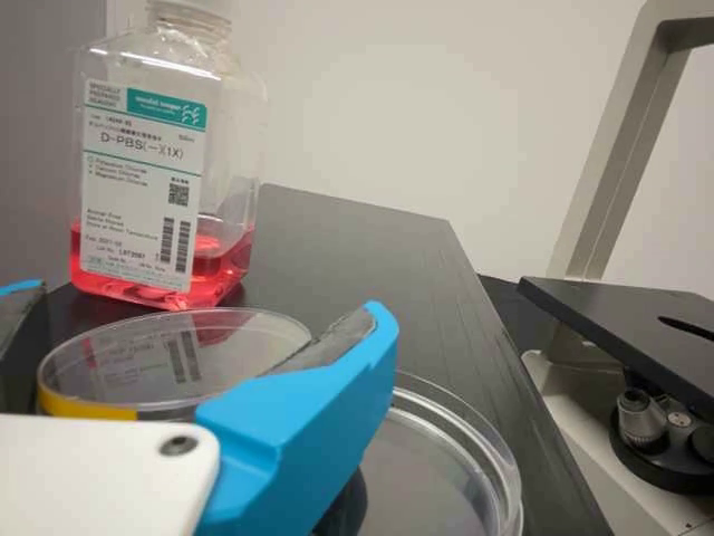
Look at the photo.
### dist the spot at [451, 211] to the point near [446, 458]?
87.9cm

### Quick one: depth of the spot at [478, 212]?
100.7cm

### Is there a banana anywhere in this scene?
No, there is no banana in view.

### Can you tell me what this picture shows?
A gripper with blue fingers is near clear round dishes on a dark surface, with a labelled bottle of reddish liquid behind them and part of a microscope to the right.

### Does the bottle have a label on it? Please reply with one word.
Yes

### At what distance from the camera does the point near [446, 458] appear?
17.1cm

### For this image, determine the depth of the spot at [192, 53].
21.3cm

